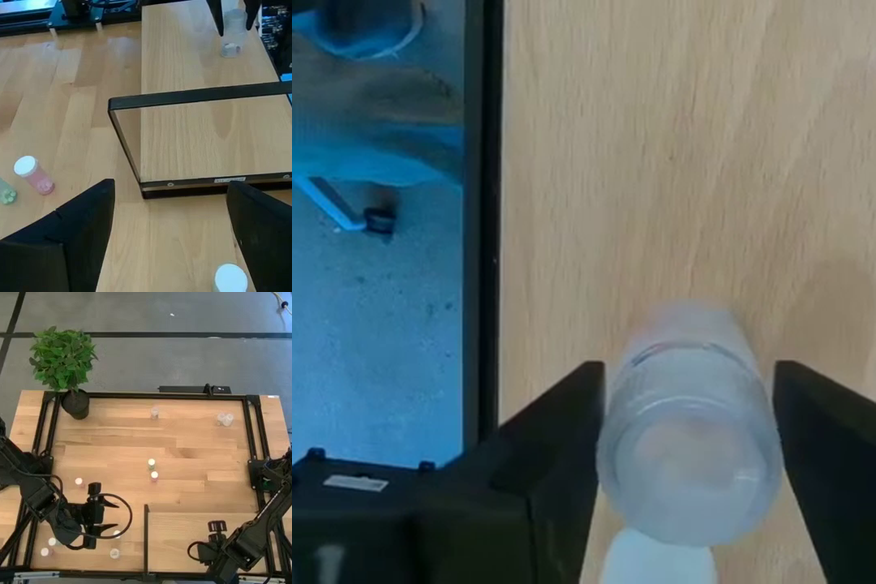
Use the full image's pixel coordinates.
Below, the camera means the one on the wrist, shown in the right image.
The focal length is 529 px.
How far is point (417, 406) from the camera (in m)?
1.141
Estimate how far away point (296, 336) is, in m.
1.135
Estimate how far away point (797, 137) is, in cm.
13.3
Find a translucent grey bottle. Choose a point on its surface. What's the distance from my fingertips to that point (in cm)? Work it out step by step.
Where the fingertips would meet: at (702, 383), depth ~ 10.9 cm
Translucent grey bottle: at (685, 430), depth ~ 8.7 cm
Forward = object depth - fingertip depth = 8.7 - 10.9 = -2.2 cm
Right of the fingertips ~ -0.5 cm
Down from the fingertips ~ 0.4 cm
Distance = sqrt(forward**2 + right**2 + down**2) = sqrt((-2.2)**2 + (-0.5)**2 + 0.4**2) = 2.3 cm
